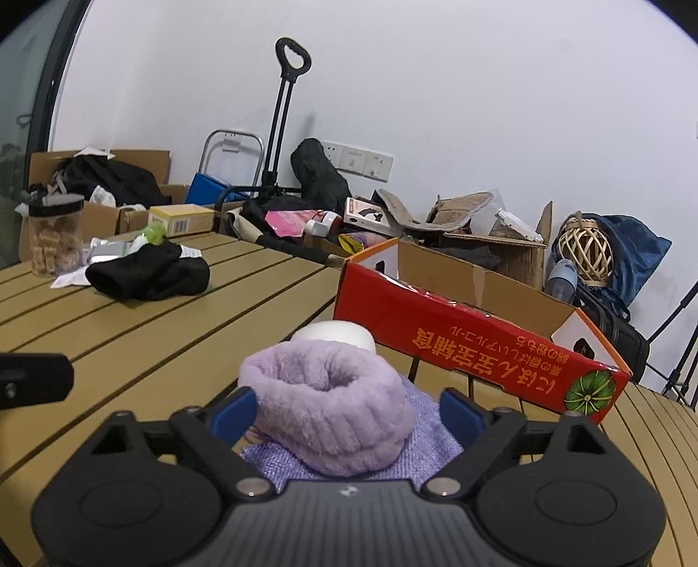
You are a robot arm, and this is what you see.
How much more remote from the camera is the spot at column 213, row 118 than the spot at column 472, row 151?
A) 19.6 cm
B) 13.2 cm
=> A)
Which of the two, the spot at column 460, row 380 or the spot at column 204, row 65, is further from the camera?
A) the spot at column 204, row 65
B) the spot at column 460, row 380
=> A)
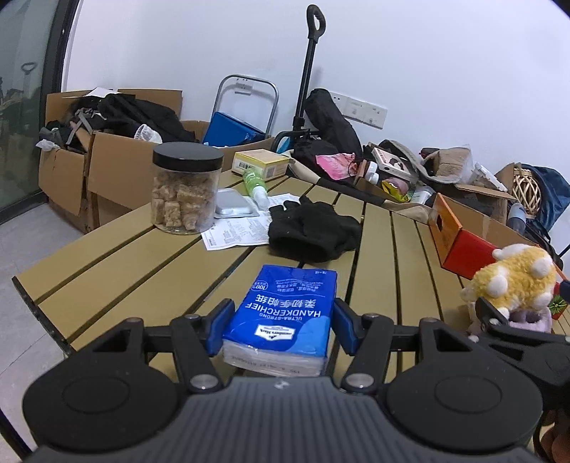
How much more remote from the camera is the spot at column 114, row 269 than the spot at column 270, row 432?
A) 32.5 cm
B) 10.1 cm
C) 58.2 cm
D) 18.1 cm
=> D)
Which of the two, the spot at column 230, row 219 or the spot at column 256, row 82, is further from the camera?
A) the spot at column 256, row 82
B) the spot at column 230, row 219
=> A)
